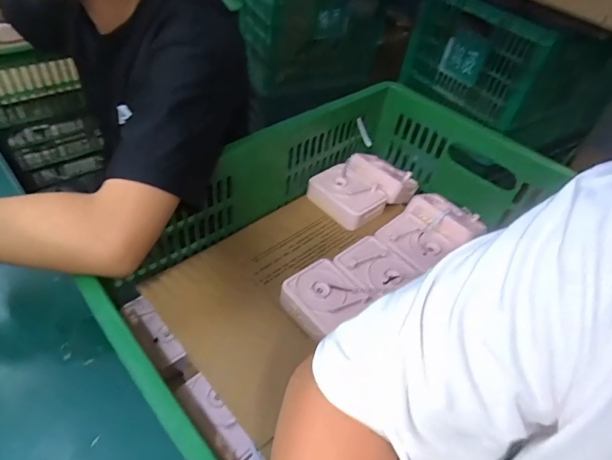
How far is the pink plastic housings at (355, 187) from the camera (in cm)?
82.0
